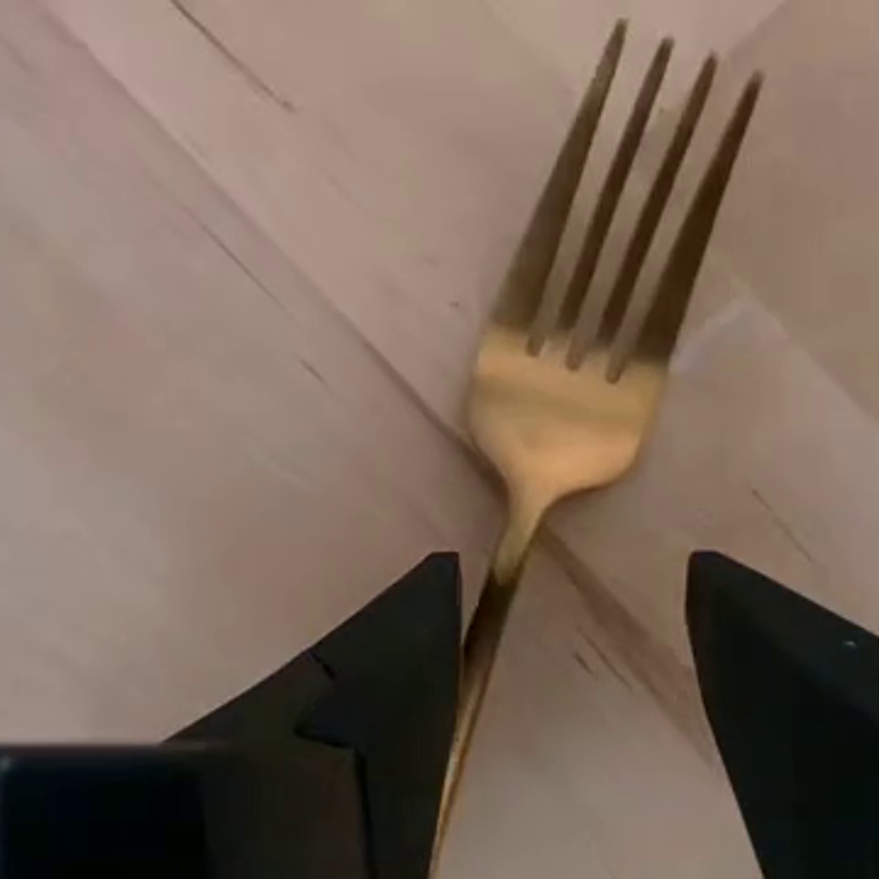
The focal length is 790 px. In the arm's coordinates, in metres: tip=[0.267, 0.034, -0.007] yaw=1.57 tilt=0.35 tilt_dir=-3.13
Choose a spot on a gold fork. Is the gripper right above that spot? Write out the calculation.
Gold fork: pixel (579, 367)
Spot straight below the gripper: (585, 572)
Error right in the picture ≈ -0.001 m
Error up in the picture ≈ 0.029 m
Picture right, in the arm's axes = (cos(yaw), sin(yaw)) = (cos(1.57), sin(1.57)) = (0.001, 1.000)
Picture up, in the arm's axes = (-sin(yaw), cos(yaw)) = (-1.000, 0.001)
Move = error right × picture right + error up × picture up = -0.001 × (0.001, 1.000) + 0.029 × (-1.000, 0.001) = (-0.029, -0.001) m
New position = tip + move = (0.267, 0.034) + (-0.029, -0.001) = (0.238, 0.033) m
Length of the move = √((-0.029)² + (-0.001)²) = 0.029 m
Lined up (within 0.02 m)? 0.029 ≥ 0.02, so no
